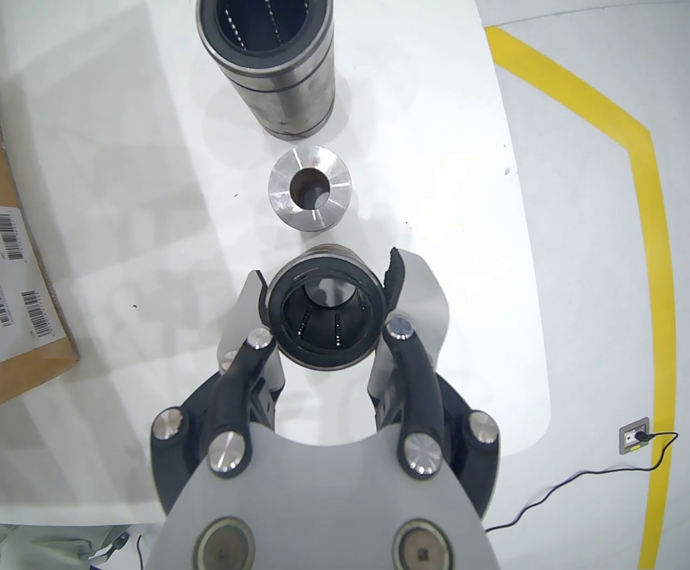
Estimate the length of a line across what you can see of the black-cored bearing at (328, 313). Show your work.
Actual span ~ 4.8 cm
Endpoints: (293, 260), (360, 360)
Apparent span = sqrt((360 - 293)**2 + (360 - 260)**2) = 120 px
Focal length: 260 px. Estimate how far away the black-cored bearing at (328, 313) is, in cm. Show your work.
Distance = focal length * actual span / apparent span = 260 * 4.8 / 120 = 10.4 cm
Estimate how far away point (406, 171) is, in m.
0.16
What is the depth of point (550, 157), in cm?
68.9
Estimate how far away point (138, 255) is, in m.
0.17
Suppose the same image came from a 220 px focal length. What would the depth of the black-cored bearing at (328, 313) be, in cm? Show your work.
Distance = focal length * actual span / apparent span = 220 * 4.8 / 120 = 8.8 cm
